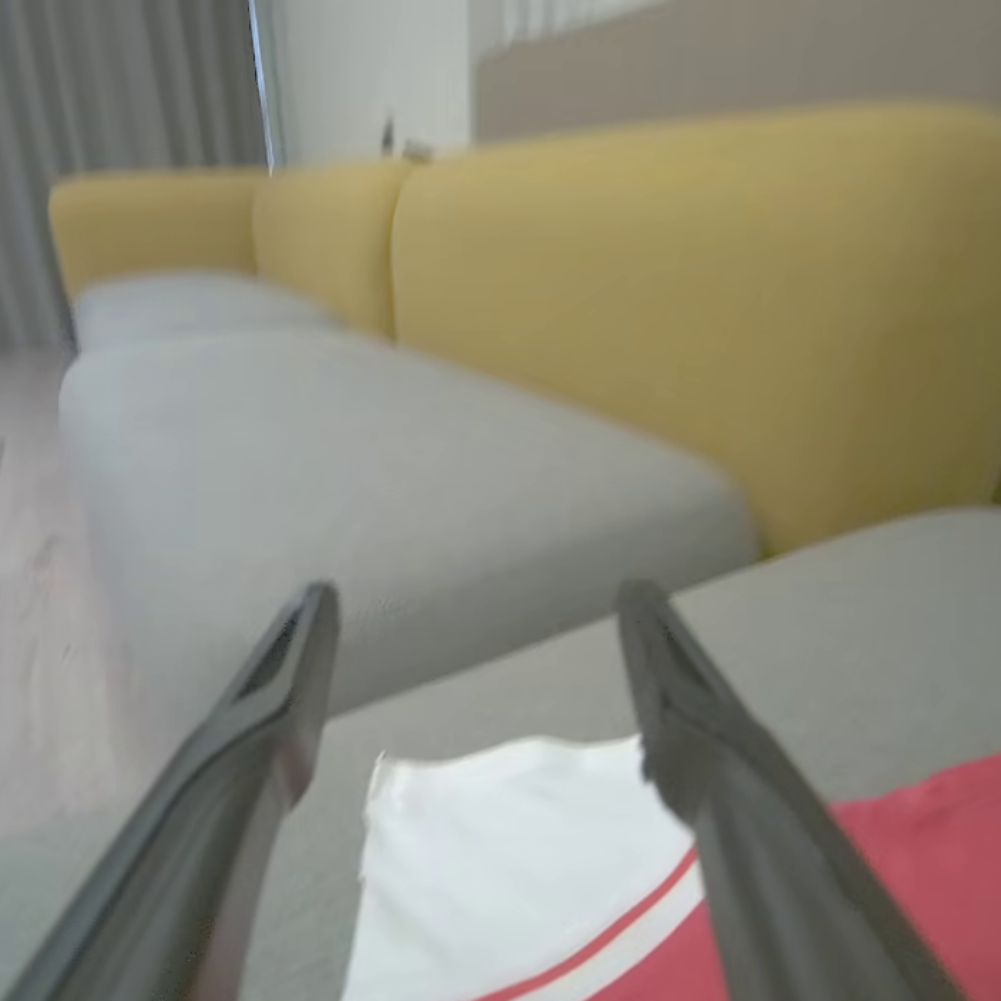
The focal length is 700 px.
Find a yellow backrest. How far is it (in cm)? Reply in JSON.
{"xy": [766, 281], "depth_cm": 69.0}
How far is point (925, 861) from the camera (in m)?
0.237
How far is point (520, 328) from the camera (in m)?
1.098
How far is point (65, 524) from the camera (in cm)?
140.2
